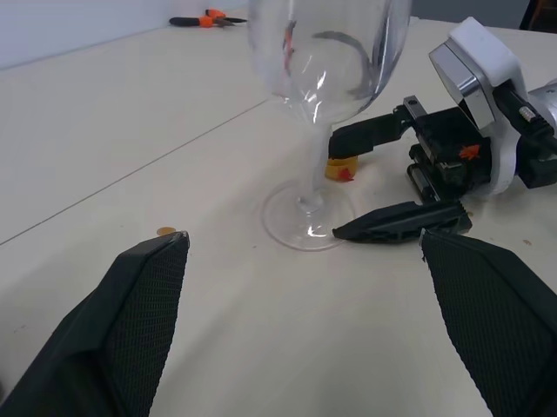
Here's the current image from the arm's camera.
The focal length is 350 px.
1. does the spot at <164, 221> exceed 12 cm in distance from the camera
yes
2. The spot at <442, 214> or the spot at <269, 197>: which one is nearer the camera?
Weighing the spot at <442, 214> against the spot at <269, 197> for camera distance, the nearer is the spot at <442, 214>.
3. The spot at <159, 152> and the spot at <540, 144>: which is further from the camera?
In this photo, of the spot at <159, 152> and the spot at <540, 144>, the more distant one is the spot at <159, 152>.
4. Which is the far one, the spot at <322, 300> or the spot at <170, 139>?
Comparing how far the spot at <322, 300> and the spot at <170, 139> are from the camera, the farther is the spot at <170, 139>.
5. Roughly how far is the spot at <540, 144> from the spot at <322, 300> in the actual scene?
distance from the spot at <540, 144> to the spot at <322, 300> is roughly 13.2 cm
